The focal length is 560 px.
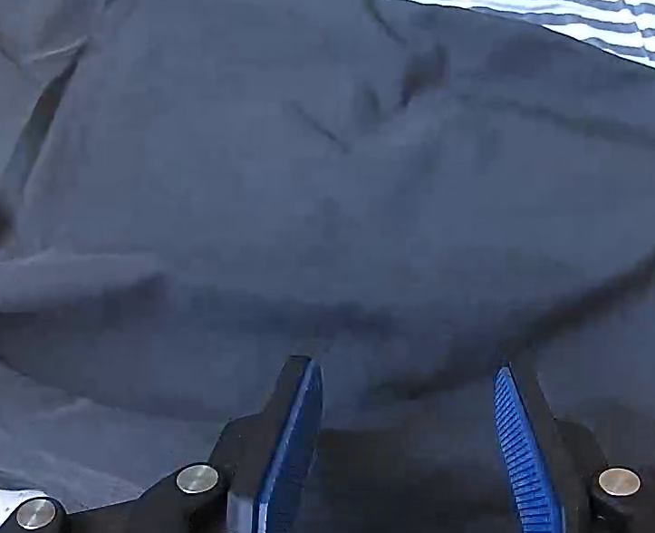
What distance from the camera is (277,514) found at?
0.08 metres

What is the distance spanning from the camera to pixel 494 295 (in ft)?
0.57

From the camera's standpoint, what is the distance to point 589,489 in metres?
0.07

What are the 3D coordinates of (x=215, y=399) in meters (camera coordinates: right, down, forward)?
(-0.032, 0.037, 0.153)

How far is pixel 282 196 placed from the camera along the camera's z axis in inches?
7.24

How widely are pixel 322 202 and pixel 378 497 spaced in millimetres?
94

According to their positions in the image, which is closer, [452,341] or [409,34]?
[452,341]

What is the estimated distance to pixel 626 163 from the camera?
209 millimetres

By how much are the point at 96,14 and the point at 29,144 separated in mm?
68

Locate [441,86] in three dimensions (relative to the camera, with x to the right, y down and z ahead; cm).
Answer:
(4.5, -7.2, 21.3)

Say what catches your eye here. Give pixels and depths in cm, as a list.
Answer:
- dark navy pants (316, 188): 18.6 cm

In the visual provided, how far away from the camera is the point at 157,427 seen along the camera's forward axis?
0.487ft

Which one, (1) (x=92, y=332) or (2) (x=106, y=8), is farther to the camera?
(2) (x=106, y=8)

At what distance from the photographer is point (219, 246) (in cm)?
17.3

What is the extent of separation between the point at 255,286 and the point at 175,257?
0.03 m

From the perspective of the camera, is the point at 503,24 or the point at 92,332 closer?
the point at 92,332

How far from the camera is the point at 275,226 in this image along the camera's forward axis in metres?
0.18

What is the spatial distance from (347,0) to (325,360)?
0.16m
